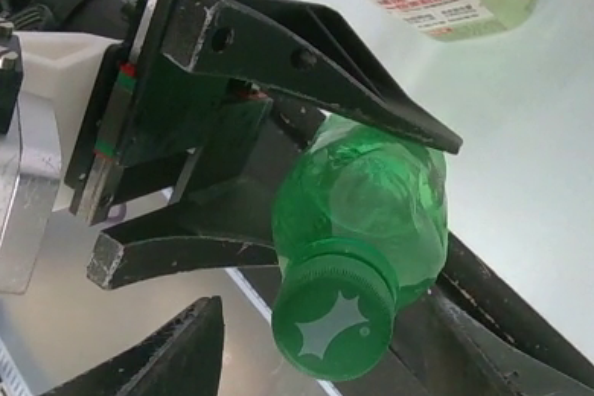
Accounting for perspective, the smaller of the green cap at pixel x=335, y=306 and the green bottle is the green cap.
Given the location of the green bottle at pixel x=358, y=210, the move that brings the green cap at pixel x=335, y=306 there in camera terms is 1 centimeter to the right, 2 centimeters up and 4 centimeters forward.
